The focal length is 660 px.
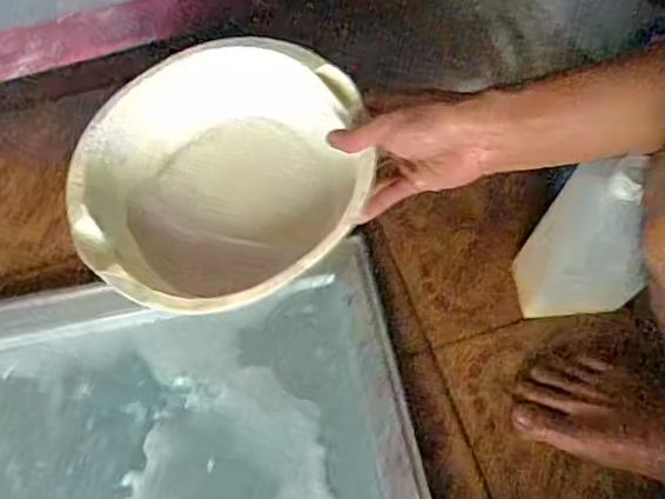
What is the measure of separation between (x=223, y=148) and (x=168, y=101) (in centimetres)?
6.6

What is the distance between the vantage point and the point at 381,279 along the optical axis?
626 millimetres

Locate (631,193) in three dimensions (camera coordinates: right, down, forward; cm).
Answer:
(20.1, -3.7, 44.4)

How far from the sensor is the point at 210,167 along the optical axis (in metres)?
0.612

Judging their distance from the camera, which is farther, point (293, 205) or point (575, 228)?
point (293, 205)

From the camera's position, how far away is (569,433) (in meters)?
0.554

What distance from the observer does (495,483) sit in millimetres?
566

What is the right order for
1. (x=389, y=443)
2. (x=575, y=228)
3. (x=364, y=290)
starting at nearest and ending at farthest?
(x=575, y=228) → (x=389, y=443) → (x=364, y=290)

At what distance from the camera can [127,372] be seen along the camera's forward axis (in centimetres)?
59.1

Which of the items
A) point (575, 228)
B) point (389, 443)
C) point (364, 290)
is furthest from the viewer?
point (364, 290)

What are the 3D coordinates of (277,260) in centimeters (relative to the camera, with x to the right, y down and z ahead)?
(-4.6, 0.9, 56.2)

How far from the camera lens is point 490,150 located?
45.2cm

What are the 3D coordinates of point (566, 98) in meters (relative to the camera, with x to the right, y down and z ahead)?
(0.150, -0.097, 0.424)

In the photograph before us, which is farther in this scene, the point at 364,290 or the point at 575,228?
the point at 364,290

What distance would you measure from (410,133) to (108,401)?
1.153 ft

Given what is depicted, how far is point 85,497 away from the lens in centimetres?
54.4

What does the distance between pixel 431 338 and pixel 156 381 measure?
0.825ft

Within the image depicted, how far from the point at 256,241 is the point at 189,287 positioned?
0.229ft

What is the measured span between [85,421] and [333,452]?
0.217 m

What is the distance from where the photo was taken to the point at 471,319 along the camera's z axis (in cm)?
62.0

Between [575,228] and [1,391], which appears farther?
[1,391]

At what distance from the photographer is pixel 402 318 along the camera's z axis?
615 millimetres

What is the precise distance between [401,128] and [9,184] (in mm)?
461
